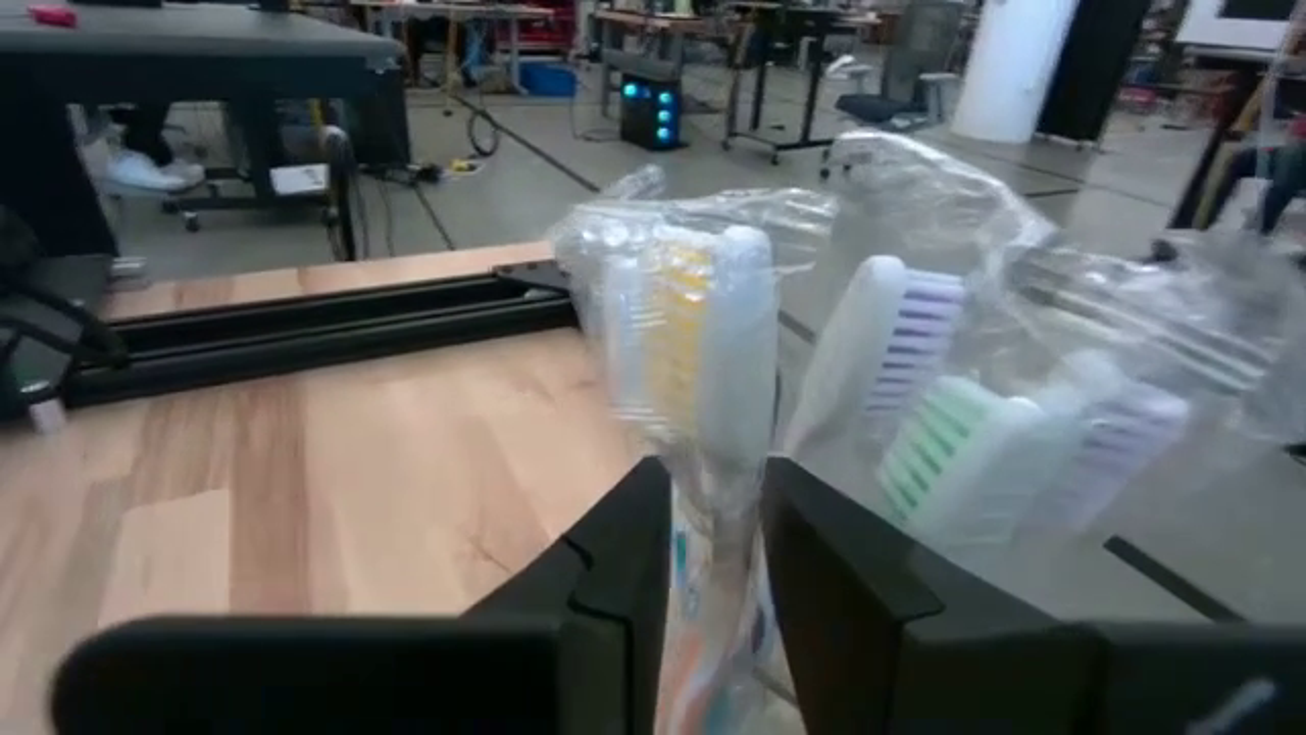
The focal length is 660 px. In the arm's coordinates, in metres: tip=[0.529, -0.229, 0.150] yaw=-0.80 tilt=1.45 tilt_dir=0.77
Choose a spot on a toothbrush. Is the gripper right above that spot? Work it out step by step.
Toothbrush: pixel (715, 337)
Going straight down, the gripper lands at: (717, 481)
Error right in the image ≈ -0.003 m
Error up in the image ≈ -0.001 m
Image right, in the arm's axes = (cos(yaw), sin(yaw)) = (cos(-0.80), sin(-0.80)) = (0.697, -0.717)
Image up, in the arm's axes = (-sin(yaw), cos(yaw)) = (0.717, 0.697)
Move = error right × image right + error up × image up = -0.003 × (0.697, -0.717) + (-0.001) × (0.717, 0.697) = (-0.003, 0.001) m
Target = tip + move = (0.529, -0.229) + (-0.003, 0.001) = (0.526, -0.228) m
Distance to move = √((-0.003)² + 0.001²) = 0.003 m
Lined up (within 0.02 m)? 0.003 < 0.02, so yes
